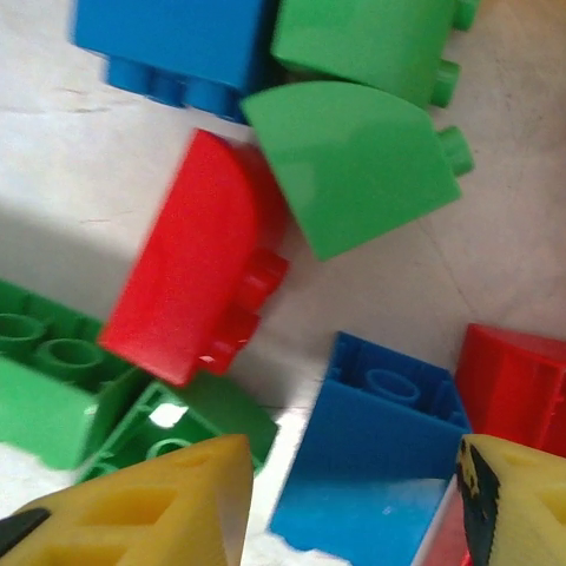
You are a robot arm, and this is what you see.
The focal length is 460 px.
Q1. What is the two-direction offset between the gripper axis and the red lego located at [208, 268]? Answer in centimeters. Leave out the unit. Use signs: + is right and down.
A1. (-2.8, -3.7)

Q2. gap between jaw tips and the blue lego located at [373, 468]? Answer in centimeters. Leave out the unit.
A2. 0.4

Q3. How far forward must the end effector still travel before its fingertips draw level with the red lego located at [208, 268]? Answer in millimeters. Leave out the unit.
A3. 12

